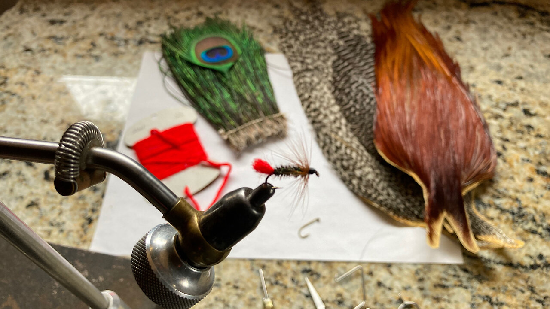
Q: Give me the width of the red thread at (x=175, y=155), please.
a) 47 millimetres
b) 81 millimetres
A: a) 47 millimetres
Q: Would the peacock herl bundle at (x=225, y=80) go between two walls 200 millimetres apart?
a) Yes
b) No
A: a) Yes
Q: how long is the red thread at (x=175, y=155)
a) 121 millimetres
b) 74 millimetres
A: b) 74 millimetres
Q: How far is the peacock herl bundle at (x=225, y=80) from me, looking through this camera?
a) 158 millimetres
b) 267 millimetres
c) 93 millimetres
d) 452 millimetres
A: d) 452 millimetres
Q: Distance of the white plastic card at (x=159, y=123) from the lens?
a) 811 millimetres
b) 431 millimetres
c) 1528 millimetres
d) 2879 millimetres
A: b) 431 millimetres
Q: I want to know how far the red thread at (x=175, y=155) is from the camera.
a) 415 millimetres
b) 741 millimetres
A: a) 415 millimetres
